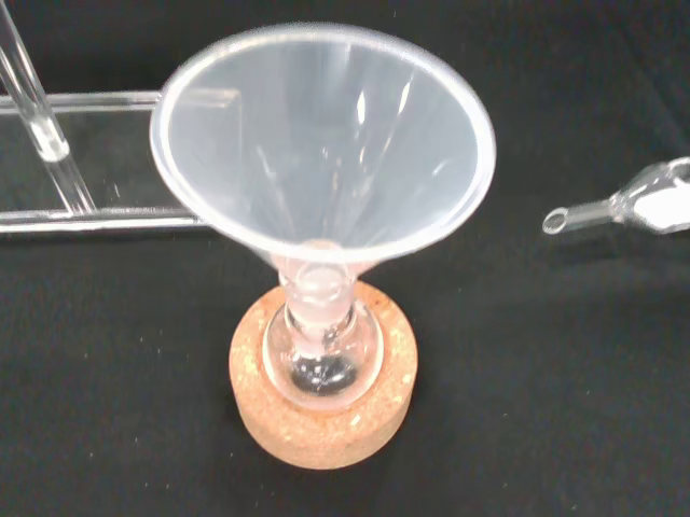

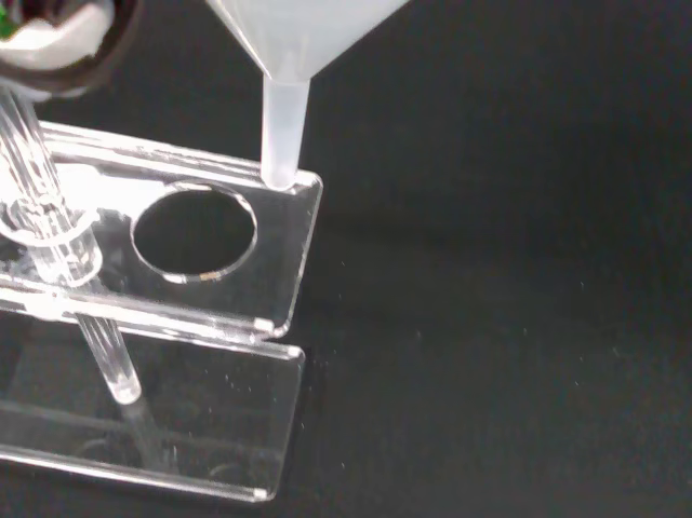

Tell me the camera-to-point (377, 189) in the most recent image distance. 518 millimeters
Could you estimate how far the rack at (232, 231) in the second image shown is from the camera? 479 millimeters
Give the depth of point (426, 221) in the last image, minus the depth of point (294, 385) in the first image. 245 millimeters
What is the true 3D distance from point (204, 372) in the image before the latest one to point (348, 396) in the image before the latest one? 77 millimeters
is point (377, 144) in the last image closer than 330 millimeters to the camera No
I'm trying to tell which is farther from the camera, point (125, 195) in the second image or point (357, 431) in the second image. Point (357, 431) in the second image
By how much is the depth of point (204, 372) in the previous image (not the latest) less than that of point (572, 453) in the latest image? 113 millimeters
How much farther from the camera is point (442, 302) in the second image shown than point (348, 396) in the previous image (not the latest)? 205 millimeters
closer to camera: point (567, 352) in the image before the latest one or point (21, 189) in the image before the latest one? Point (567, 352) in the image before the latest one
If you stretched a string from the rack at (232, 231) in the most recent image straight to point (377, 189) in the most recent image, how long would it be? 119 millimeters
